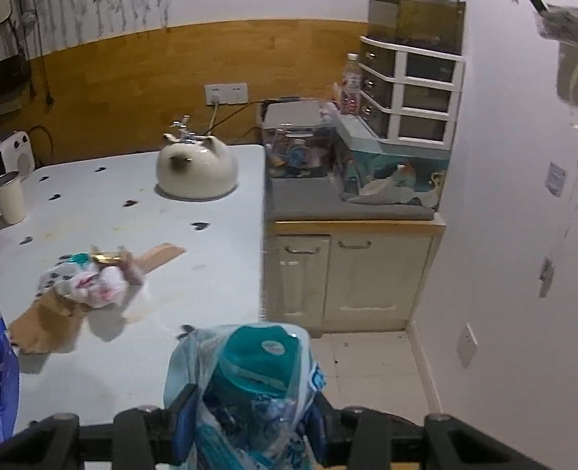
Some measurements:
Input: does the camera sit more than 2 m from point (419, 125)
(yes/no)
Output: No.
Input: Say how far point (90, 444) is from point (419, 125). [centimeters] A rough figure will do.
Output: Around 114 cm.
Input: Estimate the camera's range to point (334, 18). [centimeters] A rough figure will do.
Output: Its depth is about 138 cm.
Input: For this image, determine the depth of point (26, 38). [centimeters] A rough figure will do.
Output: Maybe 126 cm.
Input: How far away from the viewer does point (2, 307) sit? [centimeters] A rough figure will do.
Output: Depth: 49 cm.
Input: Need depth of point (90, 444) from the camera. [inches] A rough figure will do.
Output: Somewhere near 3 in.
